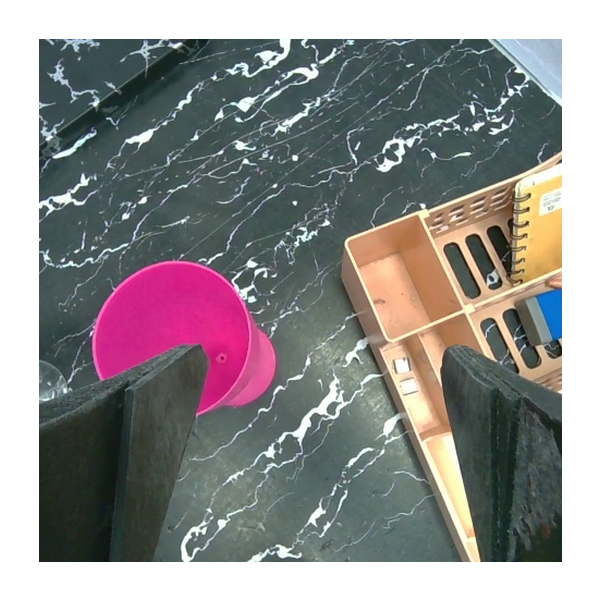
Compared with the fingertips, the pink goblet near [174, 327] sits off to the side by 105 mm left.
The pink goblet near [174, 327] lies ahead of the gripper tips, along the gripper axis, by 92 mm.
